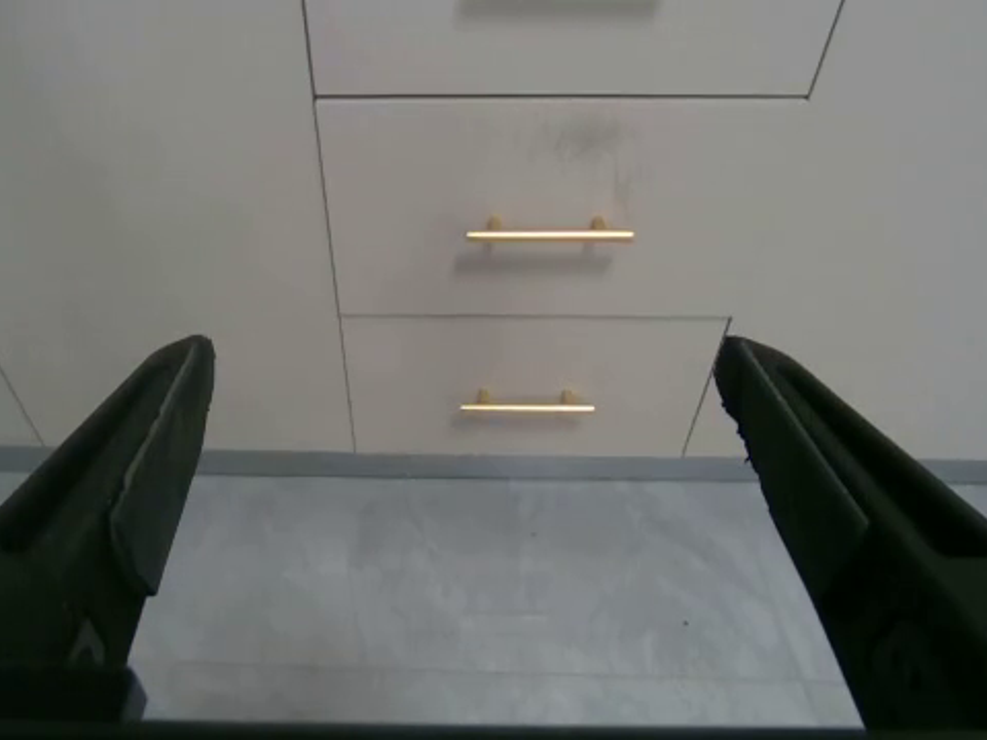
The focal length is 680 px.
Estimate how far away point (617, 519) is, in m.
0.804
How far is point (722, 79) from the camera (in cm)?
51.8
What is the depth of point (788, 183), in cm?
57.7
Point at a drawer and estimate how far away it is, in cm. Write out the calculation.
Location: (632, 362)
Edges: (350, 384), (701, 387)
Size in the image = √((701 − 350)² + (387 − 384)²) = 351 px
True size ≈ 39.5 cm
Distance from the camera = focal length × true size / size in the image = 680 × 39.5 / 351 = 76.5 cm
